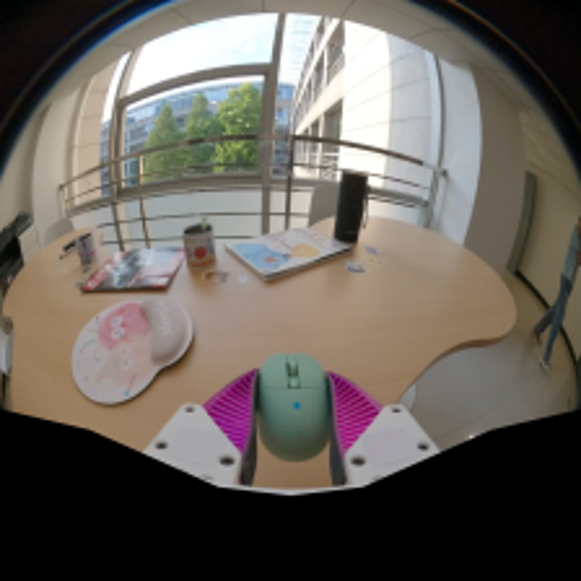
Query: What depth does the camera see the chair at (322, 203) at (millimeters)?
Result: 1307
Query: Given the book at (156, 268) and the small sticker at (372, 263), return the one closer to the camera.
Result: book
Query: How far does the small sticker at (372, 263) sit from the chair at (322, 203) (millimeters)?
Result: 870
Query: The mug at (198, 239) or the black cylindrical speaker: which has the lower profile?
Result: mug
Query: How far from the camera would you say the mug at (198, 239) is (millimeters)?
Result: 448
